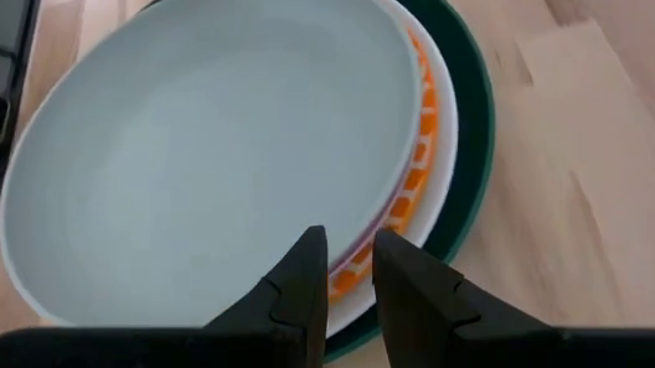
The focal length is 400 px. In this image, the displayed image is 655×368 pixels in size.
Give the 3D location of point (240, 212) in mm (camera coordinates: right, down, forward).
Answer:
(-45, 15, 205)

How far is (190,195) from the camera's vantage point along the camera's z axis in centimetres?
21.5

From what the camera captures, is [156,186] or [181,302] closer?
[181,302]

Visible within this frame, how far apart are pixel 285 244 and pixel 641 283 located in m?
0.157

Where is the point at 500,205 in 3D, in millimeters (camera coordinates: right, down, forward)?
(86, 11, 204)

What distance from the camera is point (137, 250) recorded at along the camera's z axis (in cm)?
20.4

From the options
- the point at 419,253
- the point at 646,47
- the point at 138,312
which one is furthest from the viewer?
the point at 646,47

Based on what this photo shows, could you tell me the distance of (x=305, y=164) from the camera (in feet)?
0.670

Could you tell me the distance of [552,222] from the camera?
0.640 feet

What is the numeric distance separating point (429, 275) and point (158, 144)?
19.5 centimetres

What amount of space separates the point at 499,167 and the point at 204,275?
6.24 inches

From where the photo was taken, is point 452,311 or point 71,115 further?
point 71,115

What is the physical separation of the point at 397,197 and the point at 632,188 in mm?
115

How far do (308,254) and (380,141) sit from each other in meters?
0.111

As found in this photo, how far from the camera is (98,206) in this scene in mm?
214

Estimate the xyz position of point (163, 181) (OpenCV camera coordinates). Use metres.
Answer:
(-0.091, -0.001, 0.220)

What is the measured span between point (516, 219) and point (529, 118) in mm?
57

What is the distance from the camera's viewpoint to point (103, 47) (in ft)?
0.746

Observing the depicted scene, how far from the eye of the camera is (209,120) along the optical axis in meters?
0.228

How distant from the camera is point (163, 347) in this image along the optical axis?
0.114 ft

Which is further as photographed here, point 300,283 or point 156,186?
point 156,186

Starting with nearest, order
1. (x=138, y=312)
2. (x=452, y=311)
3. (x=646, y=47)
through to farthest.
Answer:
(x=452, y=311) → (x=138, y=312) → (x=646, y=47)

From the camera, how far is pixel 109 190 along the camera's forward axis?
0.218 metres
